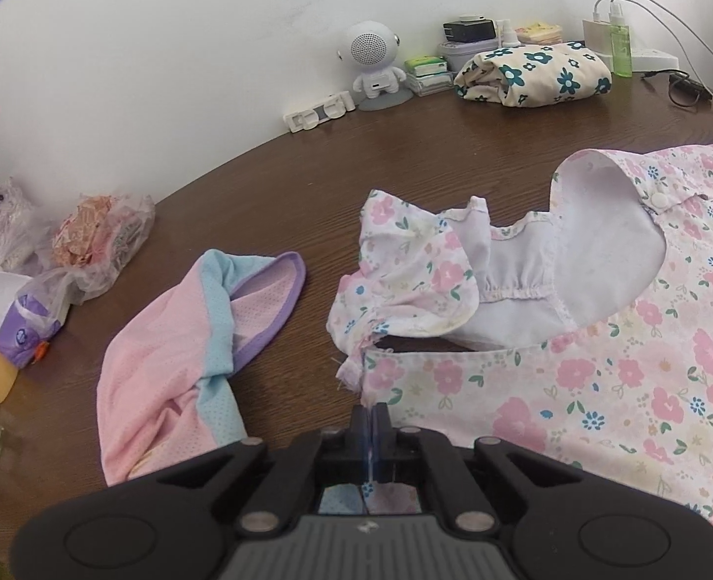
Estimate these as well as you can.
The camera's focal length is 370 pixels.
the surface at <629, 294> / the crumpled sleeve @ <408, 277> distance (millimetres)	126
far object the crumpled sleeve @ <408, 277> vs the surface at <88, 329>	surface at <88, 329>
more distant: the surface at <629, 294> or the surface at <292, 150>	surface at <292, 150>
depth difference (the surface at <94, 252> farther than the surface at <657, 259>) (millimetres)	232
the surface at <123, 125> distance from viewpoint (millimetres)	469
